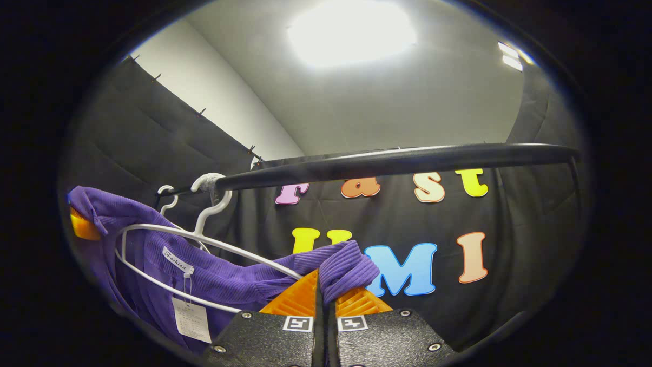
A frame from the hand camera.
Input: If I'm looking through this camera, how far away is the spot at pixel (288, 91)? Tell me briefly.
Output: The camera is 1.95 metres from the spot at pixel (288, 91).
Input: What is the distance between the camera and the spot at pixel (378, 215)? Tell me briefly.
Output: I'd estimate 0.82 metres.
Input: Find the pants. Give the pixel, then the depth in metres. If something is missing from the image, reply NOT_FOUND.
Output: NOT_FOUND
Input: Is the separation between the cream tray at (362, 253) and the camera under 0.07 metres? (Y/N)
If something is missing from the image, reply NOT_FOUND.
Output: NOT_FOUND
